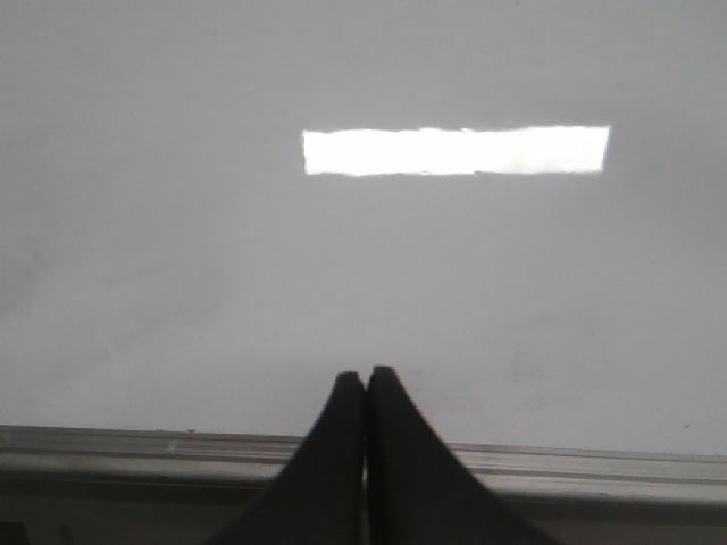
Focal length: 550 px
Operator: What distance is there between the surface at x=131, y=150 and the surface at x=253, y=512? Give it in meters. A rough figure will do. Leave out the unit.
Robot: 0.26
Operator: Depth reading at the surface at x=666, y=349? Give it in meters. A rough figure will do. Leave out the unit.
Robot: 0.24
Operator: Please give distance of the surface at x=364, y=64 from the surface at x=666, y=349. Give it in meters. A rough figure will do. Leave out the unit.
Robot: 0.20
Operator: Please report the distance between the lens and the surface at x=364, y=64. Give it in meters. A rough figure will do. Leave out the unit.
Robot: 0.29
